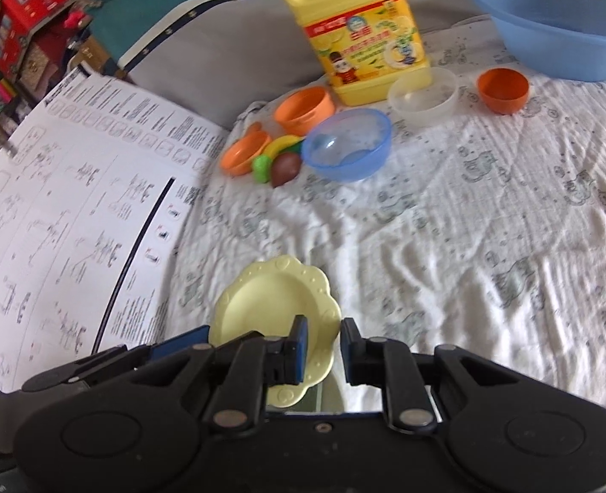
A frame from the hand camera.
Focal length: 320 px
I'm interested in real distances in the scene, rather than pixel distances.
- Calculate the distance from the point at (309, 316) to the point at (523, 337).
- 0.160 m
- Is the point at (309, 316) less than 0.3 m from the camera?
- yes
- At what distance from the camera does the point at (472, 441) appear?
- 0.043 m
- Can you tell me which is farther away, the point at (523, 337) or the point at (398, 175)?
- the point at (398, 175)
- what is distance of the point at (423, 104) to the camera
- 0.368 m
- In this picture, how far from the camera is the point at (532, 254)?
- 0.210 m
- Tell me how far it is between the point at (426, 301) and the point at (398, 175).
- 0.151 m
